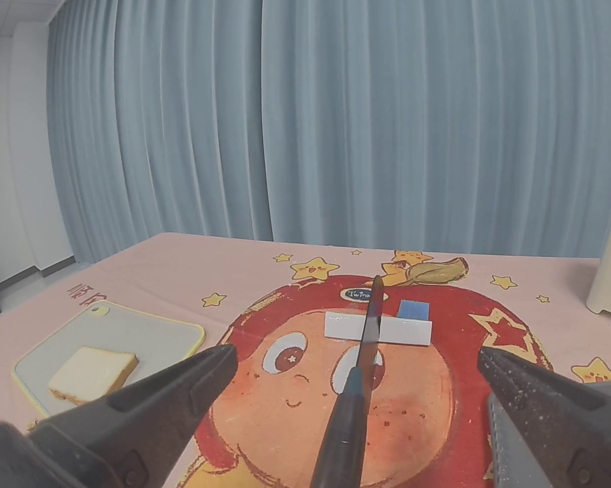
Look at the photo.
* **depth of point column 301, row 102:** 36.1 inches.
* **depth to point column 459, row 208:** 31.6 inches.
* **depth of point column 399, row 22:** 25.9 inches.
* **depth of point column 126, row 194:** 64.2 inches.
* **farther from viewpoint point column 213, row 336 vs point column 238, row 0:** Point column 238, row 0.
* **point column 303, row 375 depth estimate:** 9.3 inches.
